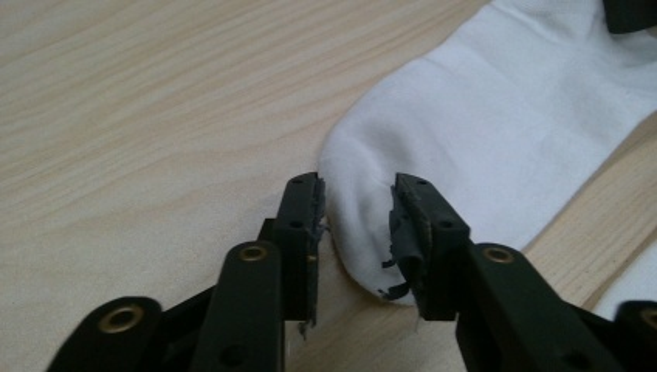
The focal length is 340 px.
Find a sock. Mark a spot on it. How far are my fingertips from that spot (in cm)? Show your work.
Where the fingertips would meet: at (357, 208), depth ~ 11.4 cm
Sock: at (501, 118), depth ~ 12.4 cm
Forward = object depth - fingertip depth = 12.4 - 11.4 = 1.0 cm
Right of the fingertips ~ 5.4 cm
Down from the fingertips ~ -3.2 cm
Straight-line distance = sqrt(forward**2 + right**2 + down**2) = sqrt(1.0**2 + 5.4**2 + (-3.2)**2) = 6.4 cm
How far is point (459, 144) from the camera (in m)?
0.114
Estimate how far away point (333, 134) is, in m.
0.117
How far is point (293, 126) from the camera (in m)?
0.131
